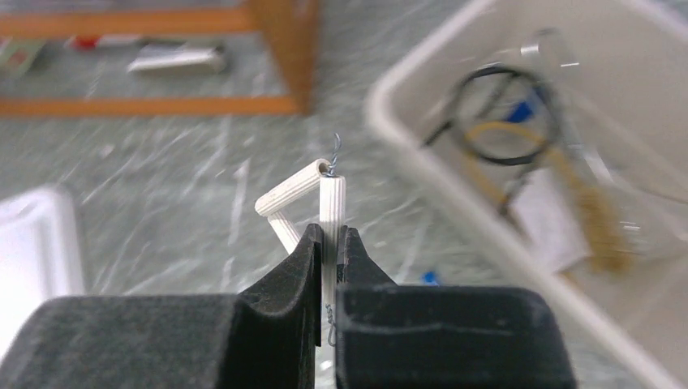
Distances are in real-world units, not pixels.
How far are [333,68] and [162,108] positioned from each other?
211 mm

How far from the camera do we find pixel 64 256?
15.20 inches

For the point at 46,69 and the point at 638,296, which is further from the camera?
the point at 46,69

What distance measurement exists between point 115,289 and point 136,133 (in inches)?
7.37

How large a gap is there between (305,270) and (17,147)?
1.776ft

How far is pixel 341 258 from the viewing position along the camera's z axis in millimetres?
109

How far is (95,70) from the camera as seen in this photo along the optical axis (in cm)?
46.0

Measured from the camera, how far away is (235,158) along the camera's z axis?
0.41m

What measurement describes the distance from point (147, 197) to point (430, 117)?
336 millimetres

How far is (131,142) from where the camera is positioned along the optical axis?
0.43 meters

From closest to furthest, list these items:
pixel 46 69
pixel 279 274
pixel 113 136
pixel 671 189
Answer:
pixel 279 274 → pixel 671 189 → pixel 113 136 → pixel 46 69

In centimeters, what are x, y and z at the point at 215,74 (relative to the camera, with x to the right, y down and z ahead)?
(-17.0, -14.9, 44.1)

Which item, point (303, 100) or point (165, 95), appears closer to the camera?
point (303, 100)

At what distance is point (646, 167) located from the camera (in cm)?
34.0

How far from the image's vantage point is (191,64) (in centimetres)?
40.7

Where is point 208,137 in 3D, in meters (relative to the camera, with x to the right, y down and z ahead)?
(-0.171, -0.067, 0.423)

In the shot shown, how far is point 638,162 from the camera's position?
0.34 metres

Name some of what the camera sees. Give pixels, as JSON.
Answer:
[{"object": "beige bin", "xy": [454, 207]}, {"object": "black wire ring", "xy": [456, 101]}, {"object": "triangle", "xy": [312, 190]}]
